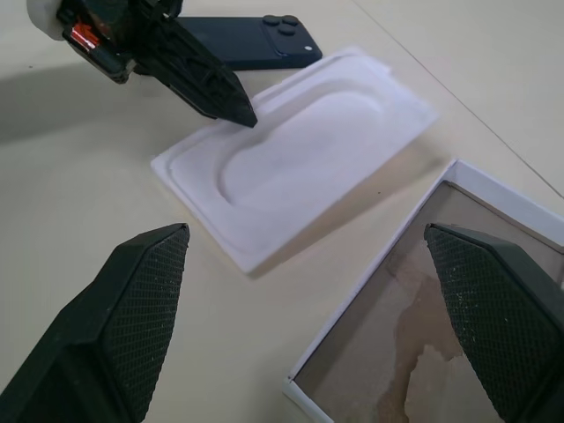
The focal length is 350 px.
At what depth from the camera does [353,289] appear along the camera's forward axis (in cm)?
18.3

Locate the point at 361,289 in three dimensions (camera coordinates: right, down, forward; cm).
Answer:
(4.5, 4.2, 18.5)

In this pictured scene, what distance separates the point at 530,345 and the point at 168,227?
0.275ft

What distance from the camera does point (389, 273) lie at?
194 mm

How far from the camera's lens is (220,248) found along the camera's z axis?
0.19 m

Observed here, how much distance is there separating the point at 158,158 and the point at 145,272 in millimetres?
151

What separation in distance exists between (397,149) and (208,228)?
139 mm

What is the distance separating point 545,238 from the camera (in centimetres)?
21.7

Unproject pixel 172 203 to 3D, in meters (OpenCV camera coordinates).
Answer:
(-0.060, -0.005, 0.199)

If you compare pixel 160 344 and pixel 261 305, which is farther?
pixel 261 305

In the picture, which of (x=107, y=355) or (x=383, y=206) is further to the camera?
(x=383, y=206)

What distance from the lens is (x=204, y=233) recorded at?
193mm

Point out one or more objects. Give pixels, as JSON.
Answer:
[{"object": "phone", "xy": [251, 52]}]

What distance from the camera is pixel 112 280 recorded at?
2.59 inches

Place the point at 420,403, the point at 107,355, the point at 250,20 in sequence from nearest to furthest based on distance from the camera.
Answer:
the point at 107,355 → the point at 420,403 → the point at 250,20

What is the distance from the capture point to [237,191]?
20.7 cm

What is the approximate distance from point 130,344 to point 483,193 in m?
0.23

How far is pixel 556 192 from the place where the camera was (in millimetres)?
242
